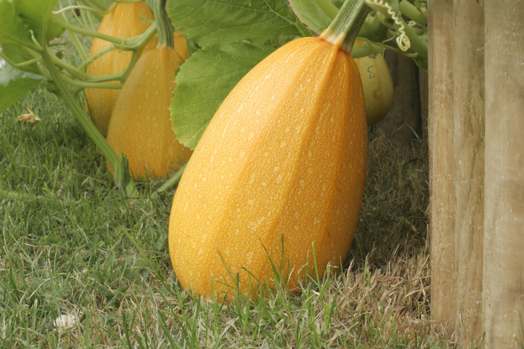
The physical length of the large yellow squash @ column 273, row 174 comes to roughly 11 inches.
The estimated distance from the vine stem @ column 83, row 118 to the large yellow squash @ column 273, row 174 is 15 inches.
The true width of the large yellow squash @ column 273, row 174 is 7 inches.
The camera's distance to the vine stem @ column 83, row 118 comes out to 47 inches.
